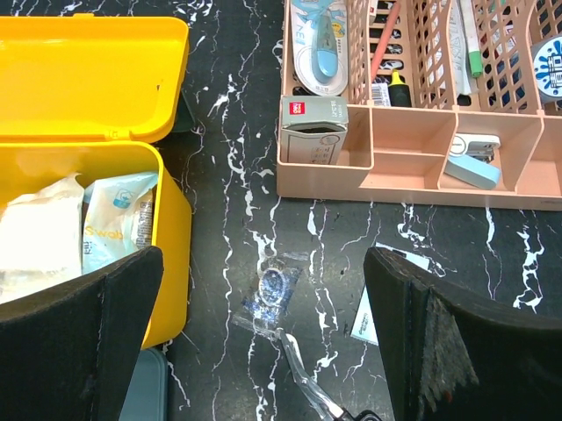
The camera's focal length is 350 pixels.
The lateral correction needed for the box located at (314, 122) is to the right.
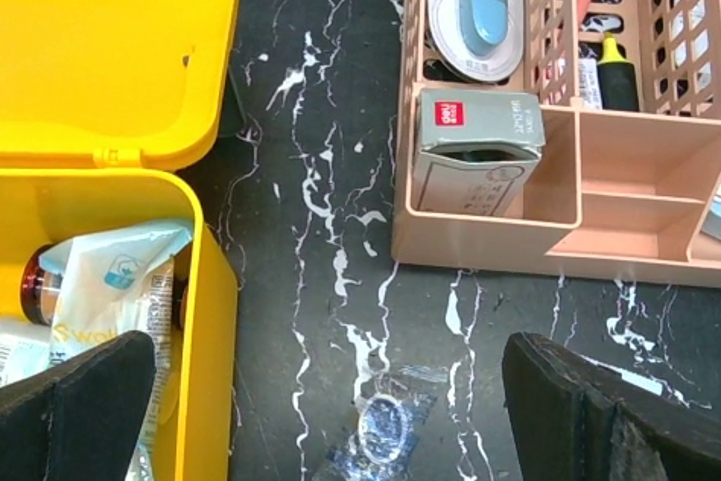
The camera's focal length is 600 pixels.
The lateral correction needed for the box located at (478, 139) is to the right.
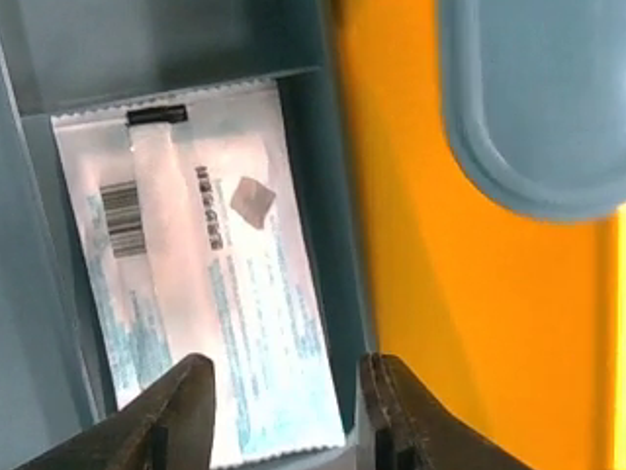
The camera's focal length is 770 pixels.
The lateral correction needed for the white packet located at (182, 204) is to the left.
